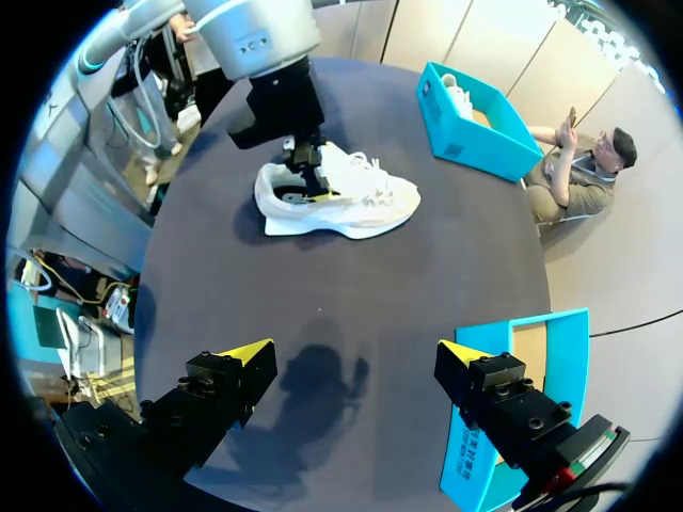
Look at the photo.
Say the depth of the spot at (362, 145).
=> about 47.4 centimetres
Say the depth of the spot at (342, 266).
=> about 38.0 centimetres
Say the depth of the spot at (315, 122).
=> about 19.6 centimetres
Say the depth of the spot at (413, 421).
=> about 31.2 centimetres
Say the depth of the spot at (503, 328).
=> about 25.2 centimetres
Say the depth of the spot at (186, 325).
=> about 30.5 centimetres
